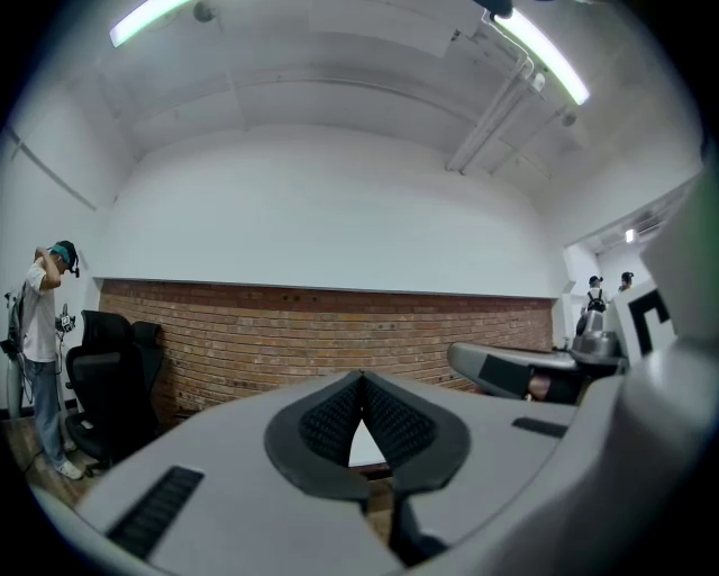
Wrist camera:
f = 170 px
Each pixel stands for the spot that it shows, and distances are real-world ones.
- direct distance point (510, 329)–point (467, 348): 193 centimetres
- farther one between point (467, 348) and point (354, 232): Point (354, 232)
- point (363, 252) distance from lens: 108 centimetres
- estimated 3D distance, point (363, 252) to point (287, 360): 85 centimetres
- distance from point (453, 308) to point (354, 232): 98 centimetres
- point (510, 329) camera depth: 136 centimetres
